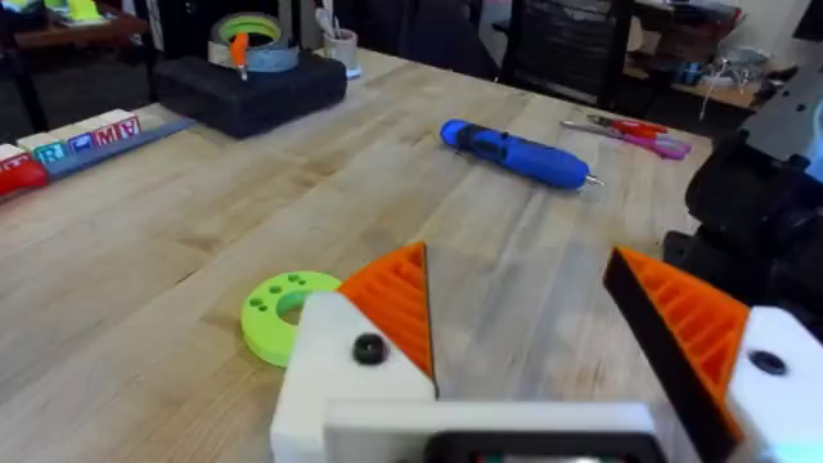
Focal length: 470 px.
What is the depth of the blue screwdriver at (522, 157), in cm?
63.9
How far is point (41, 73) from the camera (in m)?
2.64
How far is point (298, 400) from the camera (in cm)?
9.3
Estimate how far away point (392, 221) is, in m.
0.50
